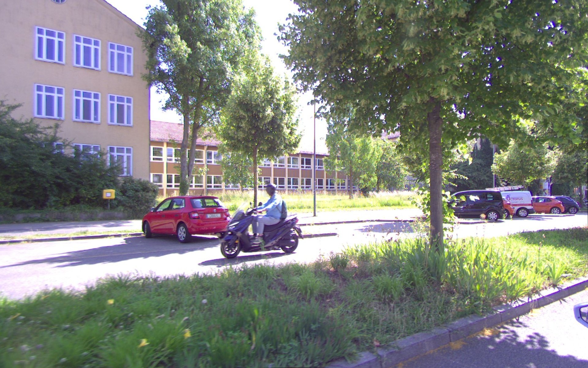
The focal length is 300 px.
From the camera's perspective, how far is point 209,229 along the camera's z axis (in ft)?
31.3

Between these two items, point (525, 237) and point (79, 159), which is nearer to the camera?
point (525, 237)

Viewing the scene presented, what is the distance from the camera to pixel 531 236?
26.9 feet

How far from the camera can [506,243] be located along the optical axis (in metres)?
6.32

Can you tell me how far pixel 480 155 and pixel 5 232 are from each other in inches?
2122

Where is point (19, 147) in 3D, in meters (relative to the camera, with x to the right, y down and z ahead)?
(-12.74, -1.70, 13.89)

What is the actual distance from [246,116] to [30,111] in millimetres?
17749

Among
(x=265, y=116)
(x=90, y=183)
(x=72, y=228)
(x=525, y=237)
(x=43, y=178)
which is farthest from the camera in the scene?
(x=90, y=183)

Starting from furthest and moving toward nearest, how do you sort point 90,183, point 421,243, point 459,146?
1. point 90,183
2. point 459,146
3. point 421,243

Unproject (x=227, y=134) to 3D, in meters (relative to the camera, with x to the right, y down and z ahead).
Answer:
(-2.73, -1.96, 11.91)

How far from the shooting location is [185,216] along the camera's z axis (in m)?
9.34

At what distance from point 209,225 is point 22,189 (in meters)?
11.2

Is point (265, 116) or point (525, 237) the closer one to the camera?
point (525, 237)

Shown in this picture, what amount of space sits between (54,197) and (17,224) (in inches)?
81.4

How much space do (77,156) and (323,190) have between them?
43534 millimetres

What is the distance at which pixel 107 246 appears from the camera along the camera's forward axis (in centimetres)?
903

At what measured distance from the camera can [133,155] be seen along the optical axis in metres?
22.2

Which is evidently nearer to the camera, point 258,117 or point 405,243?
point 405,243

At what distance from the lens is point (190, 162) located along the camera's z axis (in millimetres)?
24416

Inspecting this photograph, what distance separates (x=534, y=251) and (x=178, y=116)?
23.6m

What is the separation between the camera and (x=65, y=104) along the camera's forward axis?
20.1 m

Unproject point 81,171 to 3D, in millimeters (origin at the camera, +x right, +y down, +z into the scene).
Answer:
(-11124, -734, 15635)

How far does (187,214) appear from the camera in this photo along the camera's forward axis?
30.8ft
